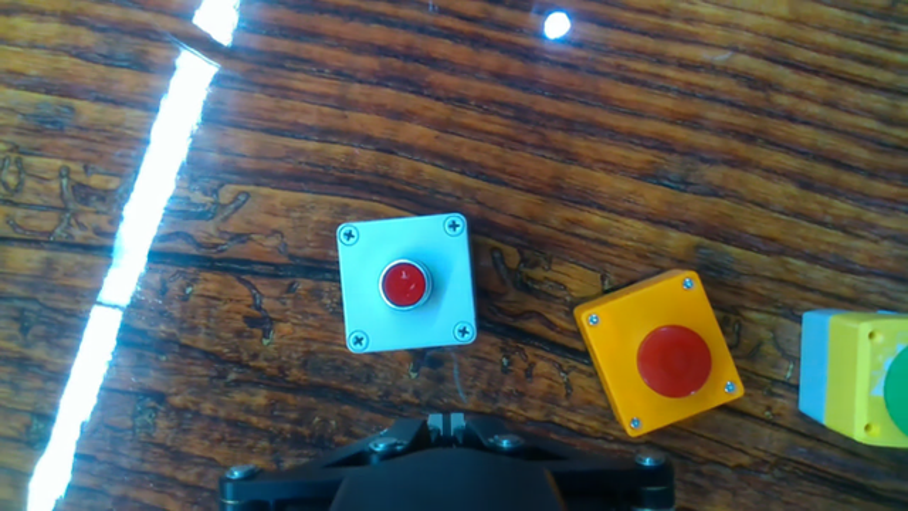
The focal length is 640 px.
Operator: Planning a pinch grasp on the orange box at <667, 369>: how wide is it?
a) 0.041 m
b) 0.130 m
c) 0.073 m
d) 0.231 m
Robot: c)
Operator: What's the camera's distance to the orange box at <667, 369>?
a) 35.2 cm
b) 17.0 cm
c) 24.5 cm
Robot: a)
